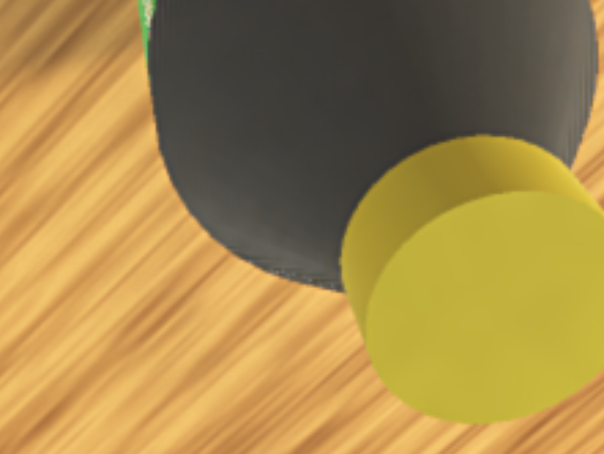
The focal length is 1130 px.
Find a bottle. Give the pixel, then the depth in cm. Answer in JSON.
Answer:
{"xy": [375, 83], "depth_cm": 13.9}

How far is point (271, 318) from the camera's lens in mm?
351

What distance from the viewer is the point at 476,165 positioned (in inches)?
4.81

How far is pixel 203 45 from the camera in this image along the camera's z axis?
0.511 feet

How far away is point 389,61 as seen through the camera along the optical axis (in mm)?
140

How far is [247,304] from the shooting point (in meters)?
0.35
